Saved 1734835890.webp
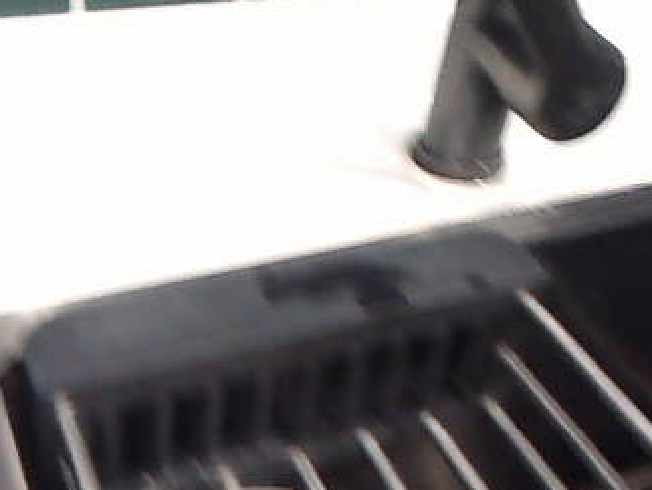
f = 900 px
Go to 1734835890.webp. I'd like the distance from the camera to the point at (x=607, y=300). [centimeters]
Roughly 44.7 cm
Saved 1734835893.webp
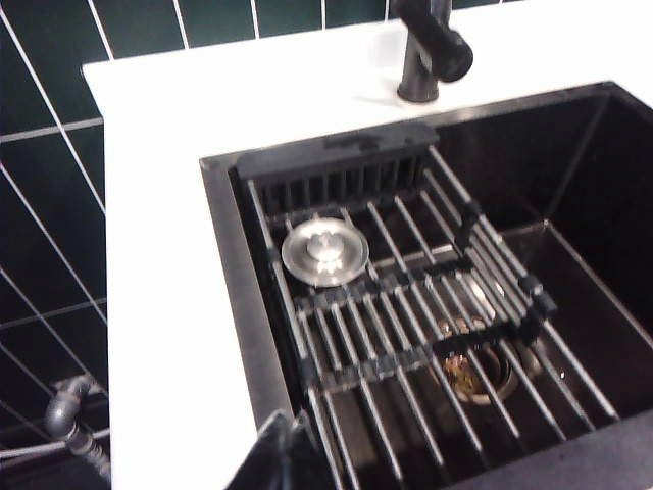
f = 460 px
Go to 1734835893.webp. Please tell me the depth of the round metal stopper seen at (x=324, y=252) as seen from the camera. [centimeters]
Roughly 44.7 cm
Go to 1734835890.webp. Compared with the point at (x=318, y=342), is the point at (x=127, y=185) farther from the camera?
Yes
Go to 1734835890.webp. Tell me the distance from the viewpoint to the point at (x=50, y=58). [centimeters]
Roughly 38.3 cm
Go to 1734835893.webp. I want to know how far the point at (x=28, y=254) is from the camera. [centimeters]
Roughly 61.8 cm
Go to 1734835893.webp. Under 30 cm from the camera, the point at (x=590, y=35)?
No
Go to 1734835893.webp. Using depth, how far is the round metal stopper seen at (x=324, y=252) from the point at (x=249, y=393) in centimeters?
Roughly 17.9 cm
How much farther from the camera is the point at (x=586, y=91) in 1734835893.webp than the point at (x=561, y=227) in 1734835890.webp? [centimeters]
13.5 cm
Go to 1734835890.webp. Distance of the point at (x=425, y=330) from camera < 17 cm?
No
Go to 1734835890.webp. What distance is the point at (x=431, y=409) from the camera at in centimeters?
Roughly 39.5 cm
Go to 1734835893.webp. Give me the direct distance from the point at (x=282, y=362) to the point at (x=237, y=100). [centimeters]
Roughly 32.7 cm
